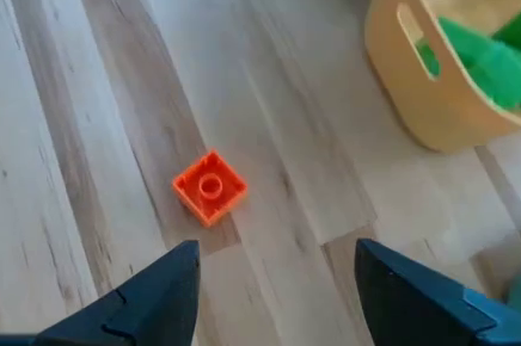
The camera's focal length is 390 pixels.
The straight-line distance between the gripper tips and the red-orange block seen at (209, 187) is 4.7 in.
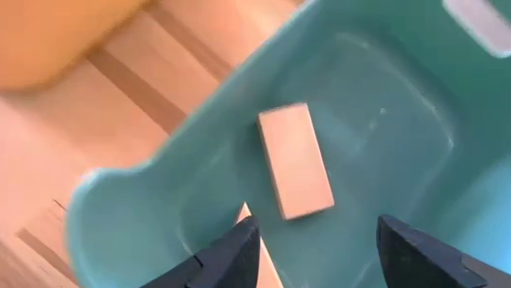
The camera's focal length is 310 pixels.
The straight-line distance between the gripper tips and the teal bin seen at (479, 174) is 5.0 in.
